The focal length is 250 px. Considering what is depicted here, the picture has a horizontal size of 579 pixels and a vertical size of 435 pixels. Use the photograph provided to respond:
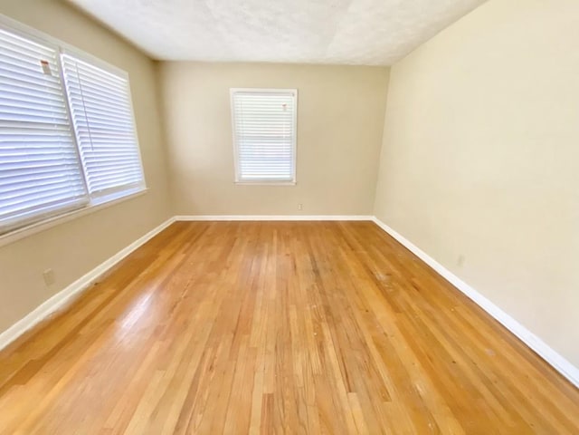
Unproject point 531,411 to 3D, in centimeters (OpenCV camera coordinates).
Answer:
(128, 103, 133)

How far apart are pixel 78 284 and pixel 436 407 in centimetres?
301

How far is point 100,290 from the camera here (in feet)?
7.84

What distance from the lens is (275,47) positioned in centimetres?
321

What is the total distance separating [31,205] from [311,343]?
7.75 feet

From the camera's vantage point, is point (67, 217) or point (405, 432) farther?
point (67, 217)

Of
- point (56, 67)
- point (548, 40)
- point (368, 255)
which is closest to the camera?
point (548, 40)

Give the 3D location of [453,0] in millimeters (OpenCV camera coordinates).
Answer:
(1388, -1832, 2123)

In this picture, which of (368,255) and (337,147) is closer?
(368,255)

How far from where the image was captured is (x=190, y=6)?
226 cm

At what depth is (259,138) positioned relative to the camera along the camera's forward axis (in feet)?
13.9

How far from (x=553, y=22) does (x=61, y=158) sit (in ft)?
12.5

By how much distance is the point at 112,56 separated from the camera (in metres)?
2.91

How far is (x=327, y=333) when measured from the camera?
6.15ft

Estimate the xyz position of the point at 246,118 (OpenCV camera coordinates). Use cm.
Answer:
(-71, -163, 413)

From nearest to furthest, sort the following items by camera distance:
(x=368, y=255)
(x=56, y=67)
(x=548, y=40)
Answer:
(x=548, y=40) < (x=56, y=67) < (x=368, y=255)

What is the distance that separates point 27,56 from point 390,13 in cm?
305

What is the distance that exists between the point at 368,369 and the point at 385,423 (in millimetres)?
321

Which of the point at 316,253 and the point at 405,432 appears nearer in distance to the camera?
the point at 405,432

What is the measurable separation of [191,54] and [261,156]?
1726 millimetres

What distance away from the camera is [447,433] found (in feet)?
4.00

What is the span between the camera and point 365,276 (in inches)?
105

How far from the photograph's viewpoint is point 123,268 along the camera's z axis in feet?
9.21
